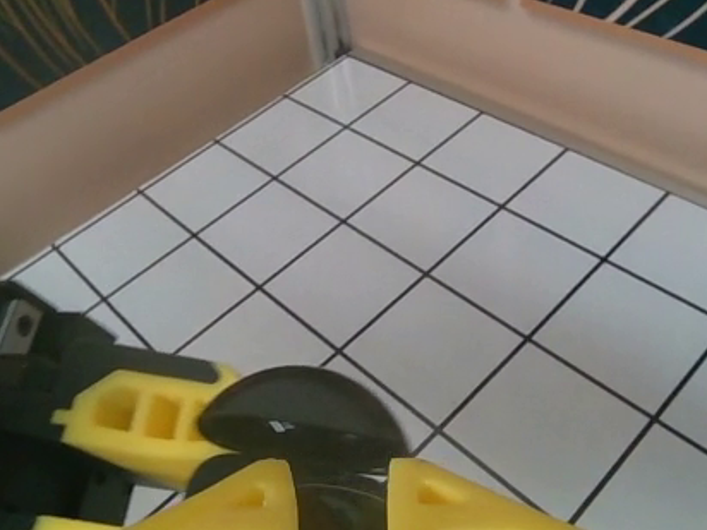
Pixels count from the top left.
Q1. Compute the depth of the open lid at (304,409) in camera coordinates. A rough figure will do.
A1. 14 cm

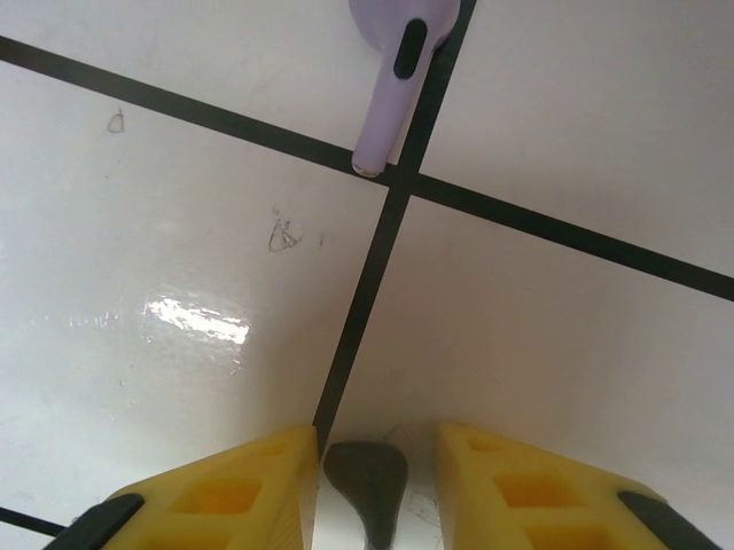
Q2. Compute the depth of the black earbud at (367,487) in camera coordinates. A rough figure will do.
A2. 9 cm

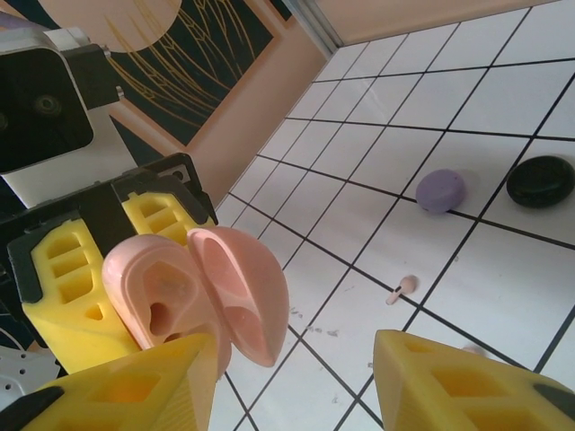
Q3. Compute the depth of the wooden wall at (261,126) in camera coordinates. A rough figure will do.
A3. 81 cm

